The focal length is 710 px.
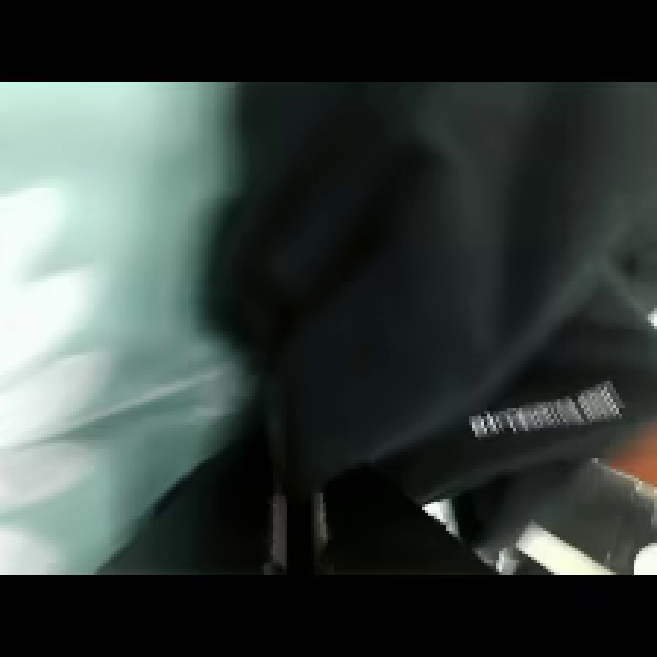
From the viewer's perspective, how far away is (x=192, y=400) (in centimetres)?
18.0

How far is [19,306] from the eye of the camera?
131 mm

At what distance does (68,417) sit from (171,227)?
47 millimetres

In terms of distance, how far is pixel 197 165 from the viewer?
0.157m

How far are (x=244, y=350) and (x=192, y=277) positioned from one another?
3.1 centimetres

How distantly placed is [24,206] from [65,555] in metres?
0.081

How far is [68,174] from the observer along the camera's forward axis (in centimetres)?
13.1

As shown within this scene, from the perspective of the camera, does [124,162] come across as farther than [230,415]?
No

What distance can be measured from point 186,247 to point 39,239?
1.54 inches

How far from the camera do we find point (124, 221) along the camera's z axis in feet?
0.477

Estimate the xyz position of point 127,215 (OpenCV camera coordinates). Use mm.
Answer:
(-37, -26, 145)

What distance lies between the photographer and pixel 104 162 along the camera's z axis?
13.6cm

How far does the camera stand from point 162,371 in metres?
0.169

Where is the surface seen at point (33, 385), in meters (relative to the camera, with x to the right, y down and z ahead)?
(-0.054, 0.009, 0.140)

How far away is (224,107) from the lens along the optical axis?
0.517 feet

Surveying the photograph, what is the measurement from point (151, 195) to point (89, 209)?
1.6 cm

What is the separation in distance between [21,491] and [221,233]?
0.073 m

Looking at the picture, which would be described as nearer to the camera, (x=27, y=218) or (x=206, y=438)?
(x=27, y=218)

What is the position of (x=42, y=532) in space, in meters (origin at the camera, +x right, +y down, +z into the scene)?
(-0.057, 0.042, 0.153)

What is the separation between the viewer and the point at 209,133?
0.156 metres
